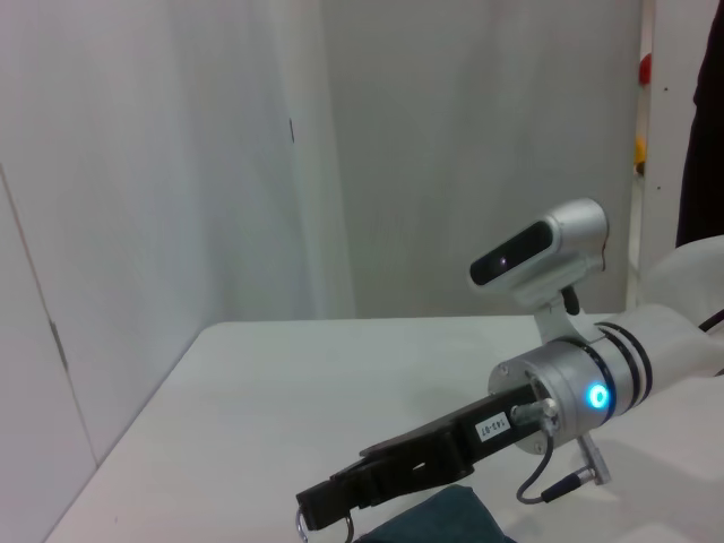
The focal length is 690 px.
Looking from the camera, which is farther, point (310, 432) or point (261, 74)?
point (261, 74)

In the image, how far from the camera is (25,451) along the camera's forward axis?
1.673ft

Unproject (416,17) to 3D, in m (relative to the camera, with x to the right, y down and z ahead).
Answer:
(0.120, -0.499, 1.345)

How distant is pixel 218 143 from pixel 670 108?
41.43 inches

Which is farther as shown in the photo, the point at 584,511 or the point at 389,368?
the point at 389,368

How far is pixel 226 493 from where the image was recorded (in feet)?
1.831

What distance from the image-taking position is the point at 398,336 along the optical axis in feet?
2.502

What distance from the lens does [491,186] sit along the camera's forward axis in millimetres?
1441

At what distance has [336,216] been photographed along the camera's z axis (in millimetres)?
1449

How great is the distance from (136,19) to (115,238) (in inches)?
8.51

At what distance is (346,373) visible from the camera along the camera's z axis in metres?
0.703

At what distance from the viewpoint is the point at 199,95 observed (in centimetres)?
80.3

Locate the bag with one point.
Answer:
[447,523]

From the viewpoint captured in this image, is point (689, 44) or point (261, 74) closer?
point (261, 74)

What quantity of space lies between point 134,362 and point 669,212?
4.228 ft

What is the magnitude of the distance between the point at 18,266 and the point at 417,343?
0.403 meters

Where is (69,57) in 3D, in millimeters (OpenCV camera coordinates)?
(-231, -177, 564)

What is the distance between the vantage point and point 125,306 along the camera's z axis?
2.108 feet
